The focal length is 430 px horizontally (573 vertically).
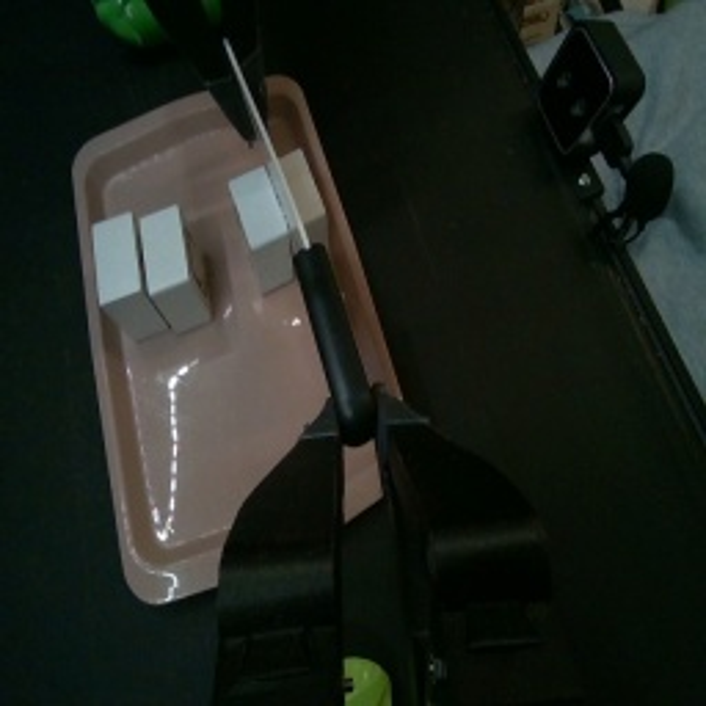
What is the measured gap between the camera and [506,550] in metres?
0.072

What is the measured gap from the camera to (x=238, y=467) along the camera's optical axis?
0.226 metres

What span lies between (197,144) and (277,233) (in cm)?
10.5

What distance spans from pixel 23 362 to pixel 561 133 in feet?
1.094

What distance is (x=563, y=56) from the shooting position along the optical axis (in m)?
0.252

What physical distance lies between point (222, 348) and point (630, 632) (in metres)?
0.235

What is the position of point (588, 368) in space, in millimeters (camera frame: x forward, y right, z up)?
(243, 133, -5)

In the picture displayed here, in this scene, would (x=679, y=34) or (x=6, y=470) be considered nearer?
(x=6, y=470)

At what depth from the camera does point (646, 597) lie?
21.1 centimetres

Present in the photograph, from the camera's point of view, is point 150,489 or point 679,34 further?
point 679,34

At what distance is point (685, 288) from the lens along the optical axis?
0.273 meters

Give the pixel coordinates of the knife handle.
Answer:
(329,318)

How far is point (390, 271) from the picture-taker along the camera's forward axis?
0.257m

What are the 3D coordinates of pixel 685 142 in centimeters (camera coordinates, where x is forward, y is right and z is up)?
(30.3, 23.4, 11.4)

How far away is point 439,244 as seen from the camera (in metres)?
0.262

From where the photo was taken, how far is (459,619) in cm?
7.1

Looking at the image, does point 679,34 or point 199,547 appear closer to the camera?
point 199,547

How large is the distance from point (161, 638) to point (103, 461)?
7.5cm
